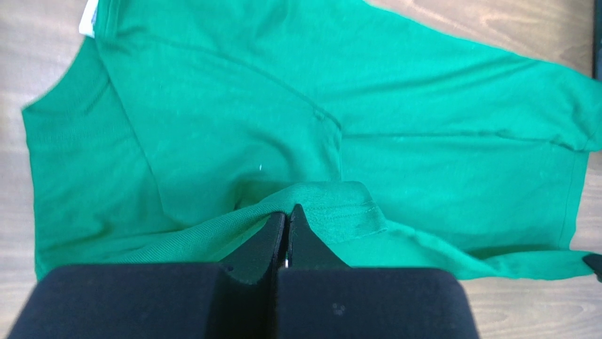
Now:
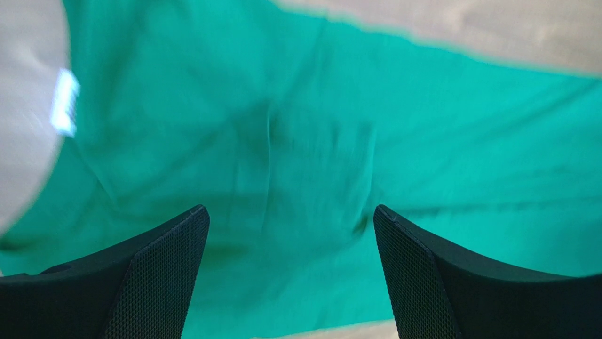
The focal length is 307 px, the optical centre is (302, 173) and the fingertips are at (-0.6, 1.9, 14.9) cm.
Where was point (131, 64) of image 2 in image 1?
out of view
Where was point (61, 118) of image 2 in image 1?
[86, 23]
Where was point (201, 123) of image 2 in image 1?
[191, 43]
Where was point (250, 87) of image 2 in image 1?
[233, 18]
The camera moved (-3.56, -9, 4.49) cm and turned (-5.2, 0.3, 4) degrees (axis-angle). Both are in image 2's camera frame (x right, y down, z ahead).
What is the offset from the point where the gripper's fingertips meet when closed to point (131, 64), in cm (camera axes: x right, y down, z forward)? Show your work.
Match in image 1: out of view, so can't triangulate
Depth ≈ 18.1 cm
Right of the camera = (x - centre x) · depth / focal length = (131 - 302) · 18.1 / 307 = -10.1 cm
Down from the camera = (y - centre y) · depth / focal length = (64 - 173) · 18.1 / 307 = -6.4 cm
Offset = (right, down, depth) - fingertips = (-10.1, -6.4, 18.1) - (-0.6, 1.9, 14.9) = (-9.5, -8.3, 3.2) cm
Would closing now pinch that exact spot? no
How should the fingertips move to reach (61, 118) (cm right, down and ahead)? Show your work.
Match in image 1: (86, 23)
Lens distortion: small
Corrected for the turn = (86, 23) rotated by (5.2, -0.3, -4) degrees = (62, 3)
Shift in y = 3 - 118 = -115 px
Pixels from centre = 3 - 173 = -170 px
Depth = (focal length · move down - pixels from centre · move ahead) / shift = (307 · (-9) - (-170) · 4.49) / (-115) = (-2763 - (-763.3)) / (-115) = -1999.7 / (-115) = 17.4 cm
Right of the camera ≈ -13.9 cm
Down from the camera ≈ -3.2 cm
Offset = (right, down, depth) - fingertips = (-13.9, -3.2, 17.4) - (-0.6, 1.9, 14.9) = (-13.3, -5.1, 2.5) cm
Would closing now pinch that exact spot? no
